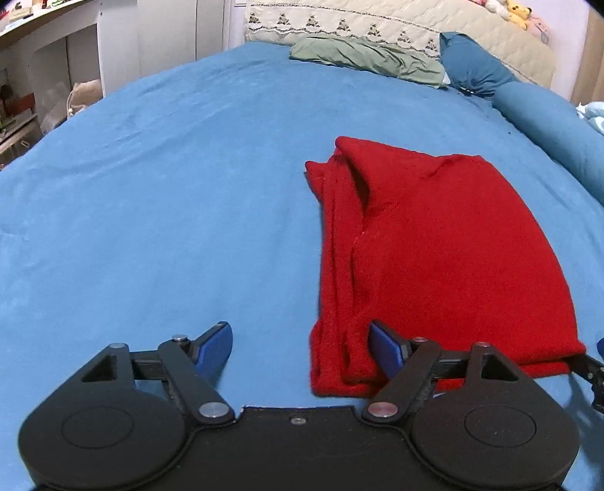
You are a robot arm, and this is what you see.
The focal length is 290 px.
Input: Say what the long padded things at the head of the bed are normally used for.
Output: resting the head on
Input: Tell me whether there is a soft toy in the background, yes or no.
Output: yes
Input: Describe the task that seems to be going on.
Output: folding a red cloth
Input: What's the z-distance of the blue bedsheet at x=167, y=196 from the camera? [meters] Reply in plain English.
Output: The blue bedsheet at x=167, y=196 is at a depth of 0.217 metres.
